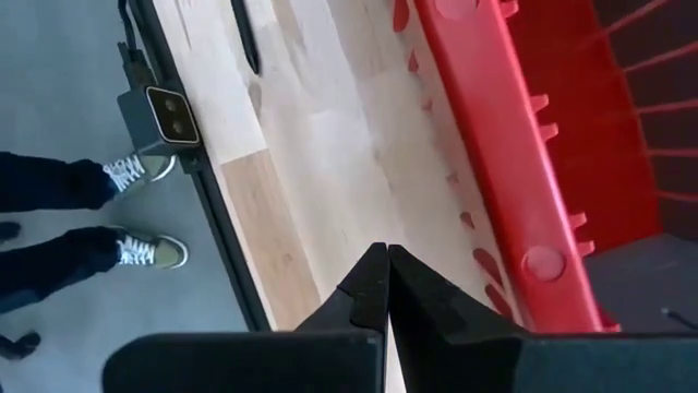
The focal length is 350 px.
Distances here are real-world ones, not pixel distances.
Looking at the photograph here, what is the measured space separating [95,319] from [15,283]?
58.2 centimetres

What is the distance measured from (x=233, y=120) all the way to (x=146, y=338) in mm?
283

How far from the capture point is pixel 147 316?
3.940 feet

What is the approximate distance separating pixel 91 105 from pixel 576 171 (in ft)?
4.397

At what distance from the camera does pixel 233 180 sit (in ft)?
0.984

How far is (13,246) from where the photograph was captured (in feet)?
4.006

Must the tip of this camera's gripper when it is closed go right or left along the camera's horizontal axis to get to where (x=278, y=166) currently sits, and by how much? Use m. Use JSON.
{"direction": "left", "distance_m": 0.074}

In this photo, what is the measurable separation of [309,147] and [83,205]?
1012mm

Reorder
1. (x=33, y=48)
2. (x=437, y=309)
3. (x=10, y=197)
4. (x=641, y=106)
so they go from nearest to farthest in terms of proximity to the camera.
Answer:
(x=437, y=309)
(x=641, y=106)
(x=10, y=197)
(x=33, y=48)

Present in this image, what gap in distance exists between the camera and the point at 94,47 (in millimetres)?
1091

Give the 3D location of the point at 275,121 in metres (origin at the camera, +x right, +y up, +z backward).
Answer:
(-0.065, 0.063, -0.292)

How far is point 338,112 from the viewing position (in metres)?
0.287

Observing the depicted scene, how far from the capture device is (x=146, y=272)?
119.0 cm

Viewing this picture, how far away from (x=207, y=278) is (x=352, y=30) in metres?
1.094

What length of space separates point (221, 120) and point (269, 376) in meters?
0.291

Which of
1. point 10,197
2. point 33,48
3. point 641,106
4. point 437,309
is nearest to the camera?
point 437,309

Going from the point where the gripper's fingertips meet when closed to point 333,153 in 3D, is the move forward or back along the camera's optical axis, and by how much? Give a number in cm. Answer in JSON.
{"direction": "forward", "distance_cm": 18.2}

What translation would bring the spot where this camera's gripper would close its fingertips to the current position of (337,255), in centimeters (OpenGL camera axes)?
(-2.5, -3.0, -18.9)

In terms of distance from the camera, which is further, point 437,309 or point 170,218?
point 170,218

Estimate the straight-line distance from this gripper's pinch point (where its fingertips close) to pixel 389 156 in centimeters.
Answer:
18.6

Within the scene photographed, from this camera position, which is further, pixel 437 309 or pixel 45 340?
pixel 45 340

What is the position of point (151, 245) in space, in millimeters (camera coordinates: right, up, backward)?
(-645, -149, -1115)

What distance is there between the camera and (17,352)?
3.969ft

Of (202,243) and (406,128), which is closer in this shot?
(406,128)

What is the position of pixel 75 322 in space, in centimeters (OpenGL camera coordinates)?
(-98.0, -43.8, -123.0)

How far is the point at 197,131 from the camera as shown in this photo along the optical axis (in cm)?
29.5

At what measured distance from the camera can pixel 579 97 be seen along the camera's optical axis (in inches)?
10.58
